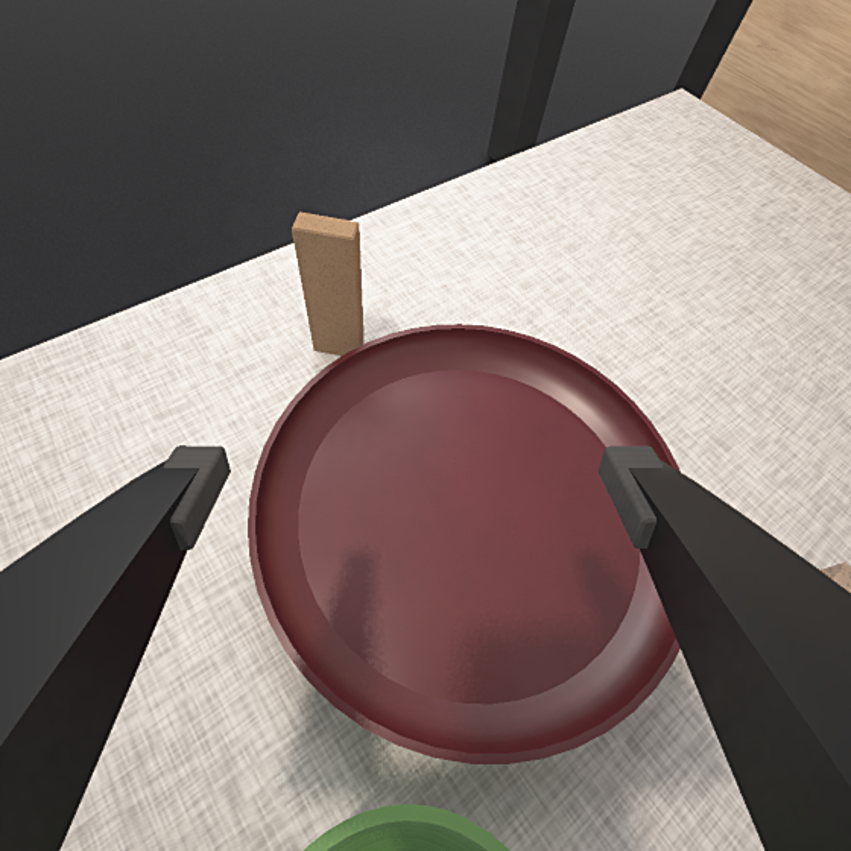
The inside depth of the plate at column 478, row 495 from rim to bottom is 0.018 metres.
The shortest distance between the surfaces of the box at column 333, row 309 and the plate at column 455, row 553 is 0.007 metres.
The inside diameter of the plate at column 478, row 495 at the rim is 0.197 metres.
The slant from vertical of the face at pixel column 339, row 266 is 0 deg.
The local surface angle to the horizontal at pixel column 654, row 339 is 0 deg.
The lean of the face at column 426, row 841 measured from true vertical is 26 deg.
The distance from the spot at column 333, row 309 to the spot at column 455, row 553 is 0.135 metres.
